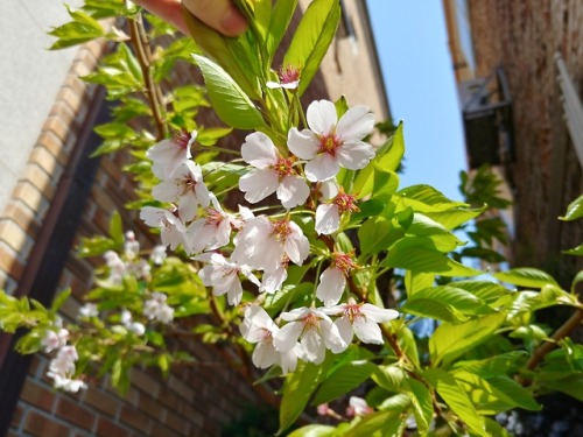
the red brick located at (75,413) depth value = 3.40 meters
